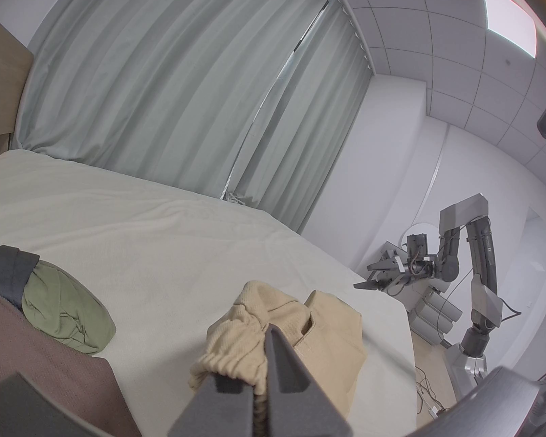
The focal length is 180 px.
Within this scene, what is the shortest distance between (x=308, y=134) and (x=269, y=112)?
0.558m

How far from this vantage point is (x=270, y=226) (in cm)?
122.4

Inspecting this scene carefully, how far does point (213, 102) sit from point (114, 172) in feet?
2.397

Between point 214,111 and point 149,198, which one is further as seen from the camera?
point 214,111

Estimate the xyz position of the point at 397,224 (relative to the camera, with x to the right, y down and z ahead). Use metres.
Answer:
(1.765, 0.051, 2.221)

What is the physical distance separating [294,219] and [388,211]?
1.334 m

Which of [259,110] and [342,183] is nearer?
[259,110]

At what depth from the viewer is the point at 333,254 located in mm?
2213

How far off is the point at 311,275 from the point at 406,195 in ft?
7.827

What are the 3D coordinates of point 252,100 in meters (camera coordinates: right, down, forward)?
(-0.133, -0.864, 1.154)

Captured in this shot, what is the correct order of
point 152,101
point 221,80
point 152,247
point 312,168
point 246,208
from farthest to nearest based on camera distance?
1. point 312,168
2. point 246,208
3. point 221,80
4. point 152,101
5. point 152,247

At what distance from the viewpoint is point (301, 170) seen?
1846 mm

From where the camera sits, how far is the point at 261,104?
1229mm

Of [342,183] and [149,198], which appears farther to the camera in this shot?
[342,183]

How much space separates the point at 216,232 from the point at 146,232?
278 mm

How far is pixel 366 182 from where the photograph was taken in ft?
6.851

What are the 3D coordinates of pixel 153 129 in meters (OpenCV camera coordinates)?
(-0.669, -0.530, 0.819)

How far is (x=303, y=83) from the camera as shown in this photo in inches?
51.80

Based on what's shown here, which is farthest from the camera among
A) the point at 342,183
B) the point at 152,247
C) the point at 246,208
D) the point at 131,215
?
the point at 342,183

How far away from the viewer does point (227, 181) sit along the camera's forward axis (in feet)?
4.446

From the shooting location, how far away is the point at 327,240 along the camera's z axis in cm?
225.2

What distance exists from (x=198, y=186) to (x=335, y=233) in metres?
1.738

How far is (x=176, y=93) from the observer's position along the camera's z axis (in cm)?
80.4
